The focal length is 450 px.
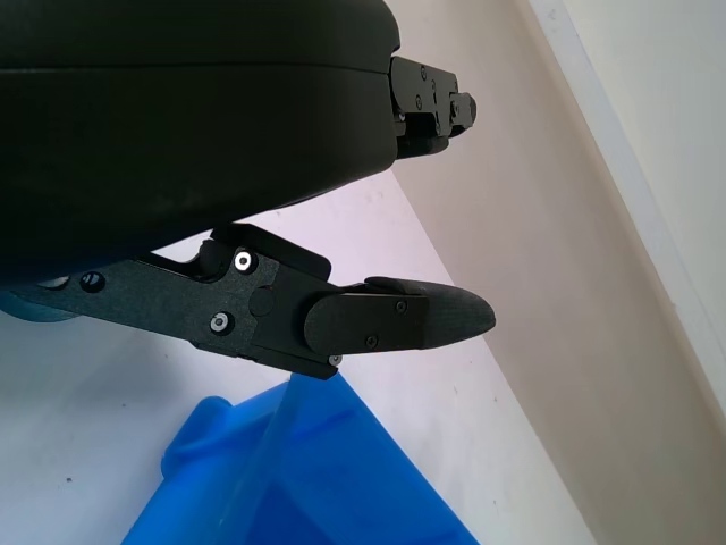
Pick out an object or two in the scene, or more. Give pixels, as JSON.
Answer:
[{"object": "tray", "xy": [285, 478]}]

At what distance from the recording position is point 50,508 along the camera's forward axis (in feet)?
0.502

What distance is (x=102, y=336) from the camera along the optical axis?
0.610ft

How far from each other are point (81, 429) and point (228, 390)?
0.070m

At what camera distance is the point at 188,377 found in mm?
212

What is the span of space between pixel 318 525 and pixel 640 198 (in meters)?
0.495

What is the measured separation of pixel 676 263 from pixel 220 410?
0.553m

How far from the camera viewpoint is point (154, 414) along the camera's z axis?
19.2cm

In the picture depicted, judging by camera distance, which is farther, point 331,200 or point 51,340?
point 331,200

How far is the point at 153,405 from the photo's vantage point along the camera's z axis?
0.634ft

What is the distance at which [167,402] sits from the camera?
0.199 m

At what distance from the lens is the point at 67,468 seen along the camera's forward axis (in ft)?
0.526

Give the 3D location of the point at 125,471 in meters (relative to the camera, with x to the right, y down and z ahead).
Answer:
(-0.094, 0.081, 0.175)

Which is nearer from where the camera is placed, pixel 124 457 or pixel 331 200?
pixel 124 457

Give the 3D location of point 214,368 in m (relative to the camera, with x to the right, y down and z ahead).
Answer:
(-0.075, 0.051, 0.225)

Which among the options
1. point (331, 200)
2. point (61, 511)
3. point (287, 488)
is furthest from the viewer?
point (331, 200)

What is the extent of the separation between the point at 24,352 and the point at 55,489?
0.164ft

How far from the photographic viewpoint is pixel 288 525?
22.5 cm
